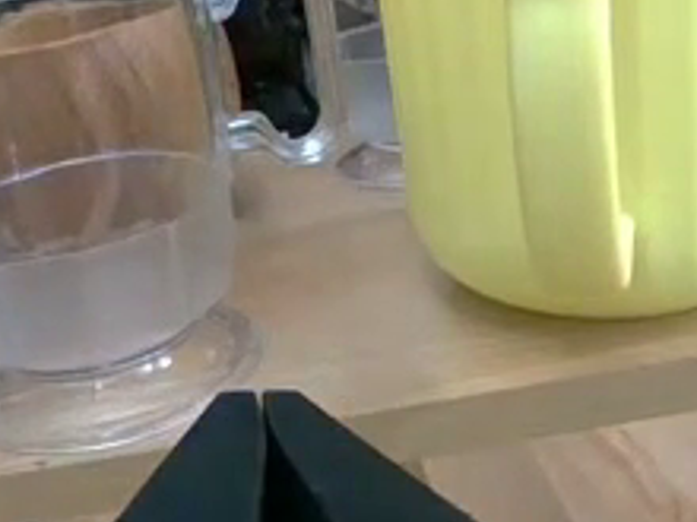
The distance from the camera to the spot at [451, 17] comes out to 187 mm.
By my estimate, the spot at [102, 314] is 201 mm from the camera.
Looking at the spot at [39, 463] and the spot at [312, 279], what sits nearer the lens is the spot at [39, 463].
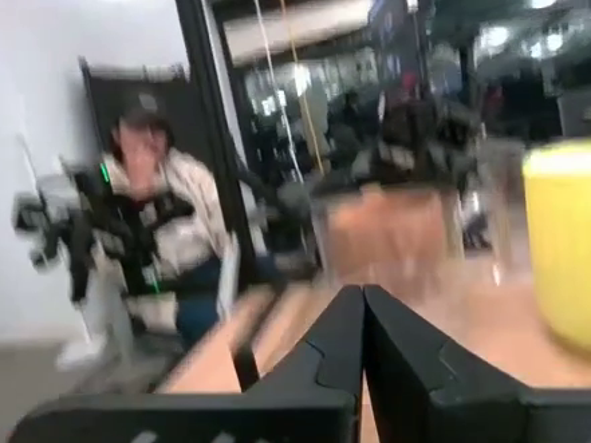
The distance from the camera to the spot at [489, 16] comes out to 3384 mm.
By my estimate, the spot at [125, 225] is 872 mm from the camera.
Looking at the spot at [51, 11] and the spot at [184, 372], what sits nearer the lens is the spot at [184, 372].
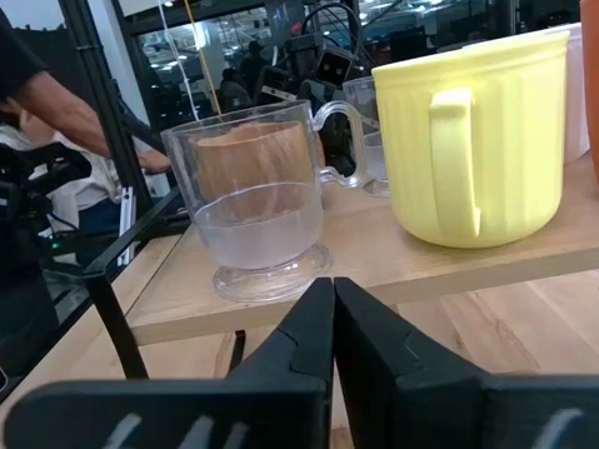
The distance from the camera to the spot at [383, 106] comes out to 192 mm.
By my estimate, the spot at [196, 303] is 206 mm from the camera.
Looking at the spot at [244, 155] and the spot at [353, 179], what sits nearer the lens is the spot at [244, 155].
